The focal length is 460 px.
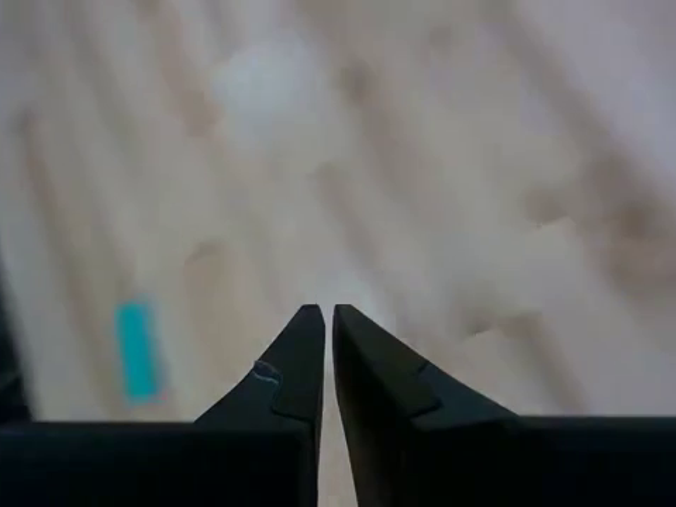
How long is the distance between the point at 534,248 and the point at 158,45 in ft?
1.17

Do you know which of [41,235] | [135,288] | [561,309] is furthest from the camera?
[41,235]

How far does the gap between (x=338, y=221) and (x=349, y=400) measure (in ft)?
0.84

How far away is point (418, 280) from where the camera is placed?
32.2 cm

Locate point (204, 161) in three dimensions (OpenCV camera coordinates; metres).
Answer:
(-0.111, -0.077, 0.372)

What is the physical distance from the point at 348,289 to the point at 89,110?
0.30m

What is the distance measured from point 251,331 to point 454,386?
0.952ft

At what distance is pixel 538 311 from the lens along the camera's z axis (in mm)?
303

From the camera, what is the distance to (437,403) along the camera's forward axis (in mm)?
64

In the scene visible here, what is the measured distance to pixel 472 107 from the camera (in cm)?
32.8

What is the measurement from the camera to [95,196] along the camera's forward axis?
395 mm

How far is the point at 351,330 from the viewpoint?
3.57 inches

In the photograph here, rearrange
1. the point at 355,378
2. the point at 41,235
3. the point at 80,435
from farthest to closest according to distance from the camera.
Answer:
the point at 41,235 > the point at 355,378 > the point at 80,435

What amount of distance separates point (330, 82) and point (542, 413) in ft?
0.90

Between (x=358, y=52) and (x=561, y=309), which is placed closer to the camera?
(x=561, y=309)

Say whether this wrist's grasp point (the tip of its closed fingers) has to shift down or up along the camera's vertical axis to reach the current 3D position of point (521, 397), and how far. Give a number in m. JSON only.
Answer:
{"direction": "down", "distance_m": 0.073}

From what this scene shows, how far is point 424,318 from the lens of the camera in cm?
31.8

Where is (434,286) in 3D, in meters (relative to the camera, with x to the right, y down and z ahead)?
(0.065, 0.022, 0.319)

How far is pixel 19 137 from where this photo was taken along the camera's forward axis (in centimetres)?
42.7

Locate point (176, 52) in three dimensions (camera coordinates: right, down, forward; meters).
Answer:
(-0.144, -0.179, 0.393)

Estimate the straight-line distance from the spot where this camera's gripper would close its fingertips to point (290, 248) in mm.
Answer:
240

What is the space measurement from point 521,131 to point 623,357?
0.505 ft

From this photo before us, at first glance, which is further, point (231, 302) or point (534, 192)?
point (231, 302)

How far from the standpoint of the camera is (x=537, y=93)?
0.32 metres

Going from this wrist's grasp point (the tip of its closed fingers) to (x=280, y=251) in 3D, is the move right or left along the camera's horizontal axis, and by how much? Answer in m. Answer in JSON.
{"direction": "left", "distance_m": 0.044}

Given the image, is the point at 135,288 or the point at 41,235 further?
the point at 41,235

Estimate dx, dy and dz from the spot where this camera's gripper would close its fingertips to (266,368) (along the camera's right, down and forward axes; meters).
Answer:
(-0.011, 0.000, -0.038)
